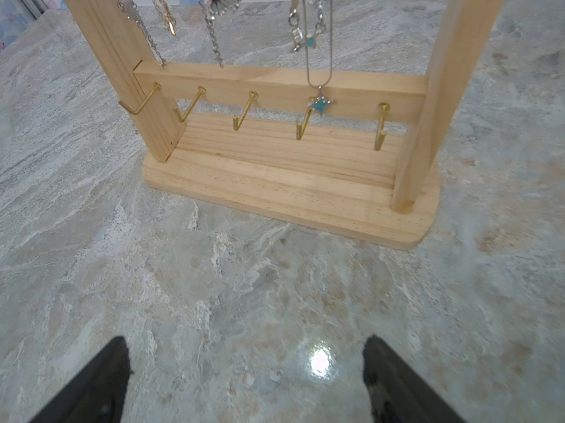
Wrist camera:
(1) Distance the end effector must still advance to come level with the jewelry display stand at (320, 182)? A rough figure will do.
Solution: about 6 in
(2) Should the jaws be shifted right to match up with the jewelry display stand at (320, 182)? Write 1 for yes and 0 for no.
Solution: 1
